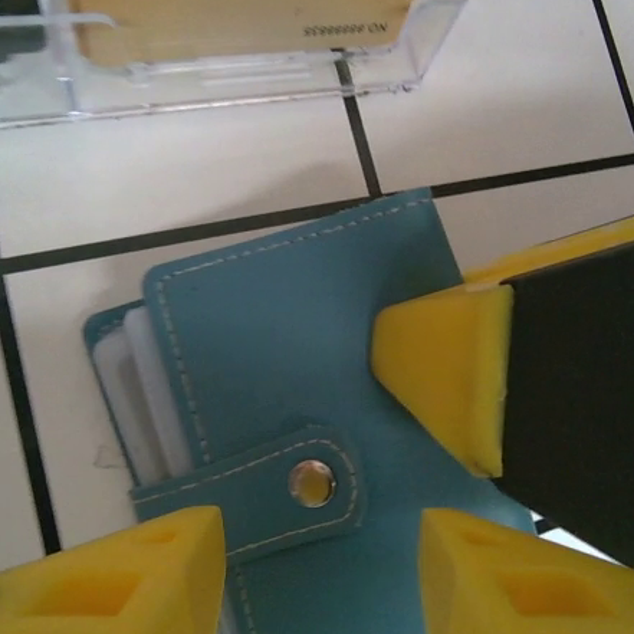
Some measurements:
fingertip-to-yellow VIP card seen at x=170, y=17 lateral offset: 3.6cm to the left
depth reading for the yellow VIP card seen at x=170, y=17: 13.6cm
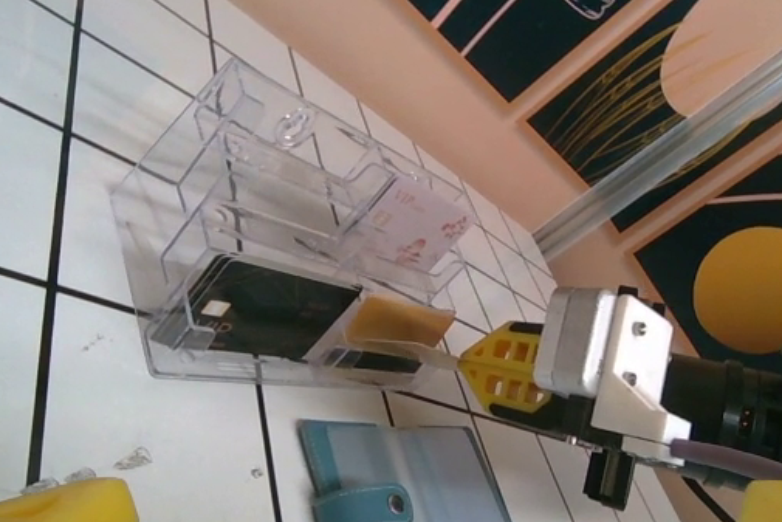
fingertip-to-card holder seen at x=412, y=521 lateral offset: 1.0cm to the left
depth reading for the card holder seen at x=412, y=521: 28.7cm
